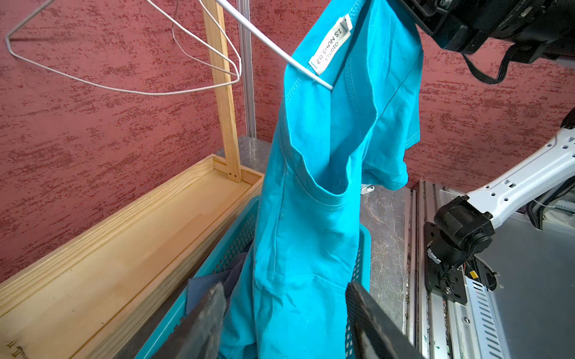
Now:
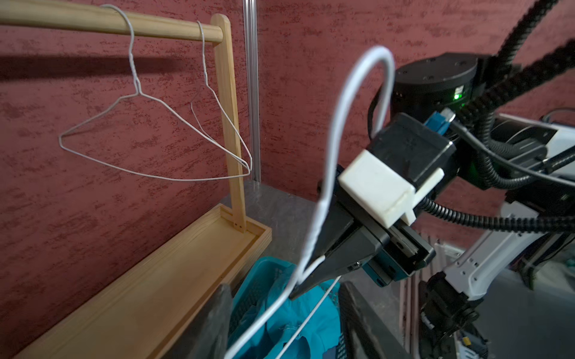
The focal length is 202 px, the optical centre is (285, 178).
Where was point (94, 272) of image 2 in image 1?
[75, 215]
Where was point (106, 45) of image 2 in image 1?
out of view
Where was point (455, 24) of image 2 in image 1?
out of view
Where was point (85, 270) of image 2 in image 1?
[64, 211]
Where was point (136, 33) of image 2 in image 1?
out of view
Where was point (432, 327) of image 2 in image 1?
[439, 261]
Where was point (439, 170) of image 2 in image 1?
moved
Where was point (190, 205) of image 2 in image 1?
[180, 154]
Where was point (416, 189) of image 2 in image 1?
moved
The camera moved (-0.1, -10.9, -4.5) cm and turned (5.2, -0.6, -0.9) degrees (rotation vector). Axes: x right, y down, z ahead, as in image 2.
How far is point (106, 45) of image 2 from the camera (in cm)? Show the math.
Match in image 1: out of view, so can't triangulate
Depth ≈ 41.1 cm
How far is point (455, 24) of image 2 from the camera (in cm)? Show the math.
Match in image 1: out of view, so can't triangulate
Depth ≈ 49.9 cm
